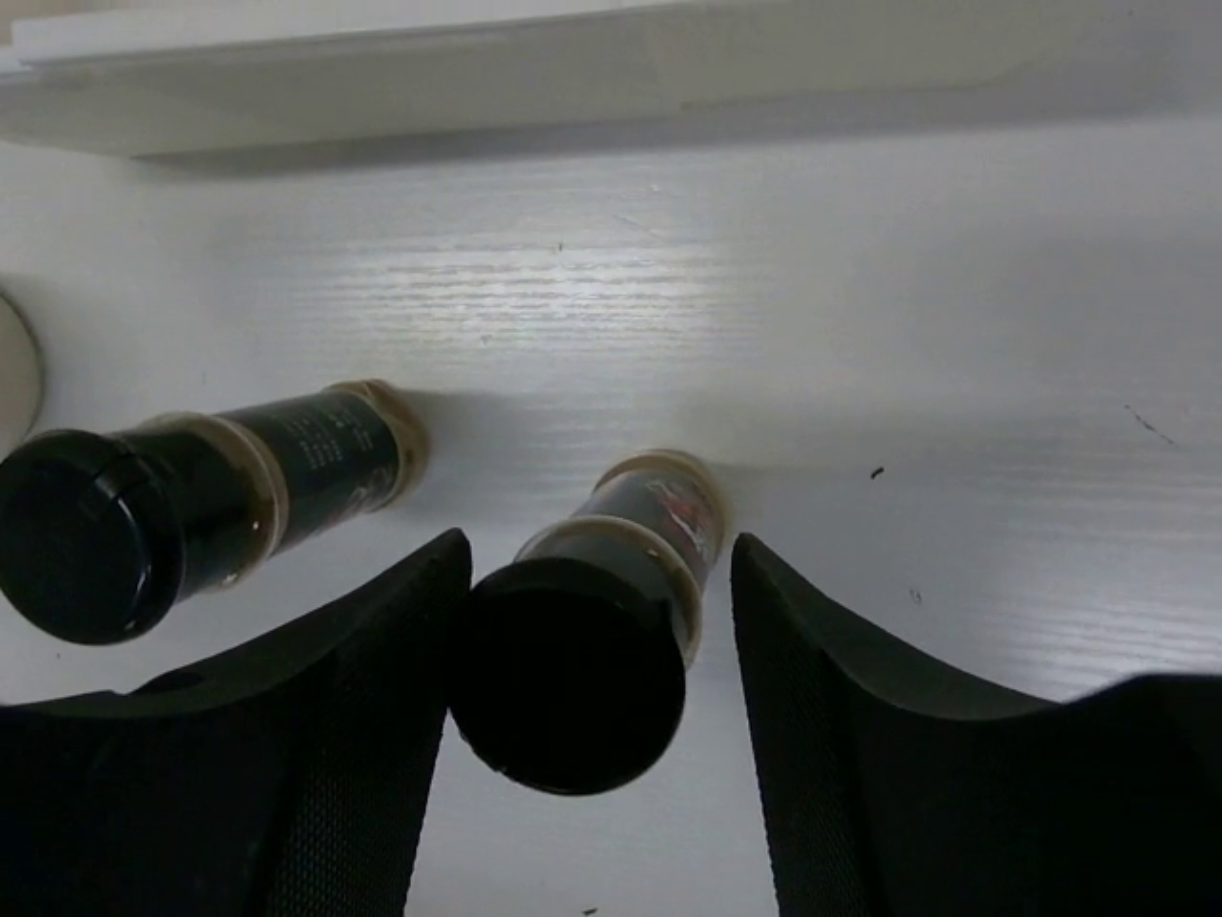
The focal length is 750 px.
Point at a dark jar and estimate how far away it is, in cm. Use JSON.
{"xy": [610, 621], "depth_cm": 11.5}
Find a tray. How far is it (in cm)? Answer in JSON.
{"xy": [573, 65], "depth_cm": 14.5}
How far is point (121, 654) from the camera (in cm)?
27.0
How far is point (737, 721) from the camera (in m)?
0.225
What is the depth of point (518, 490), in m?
0.226
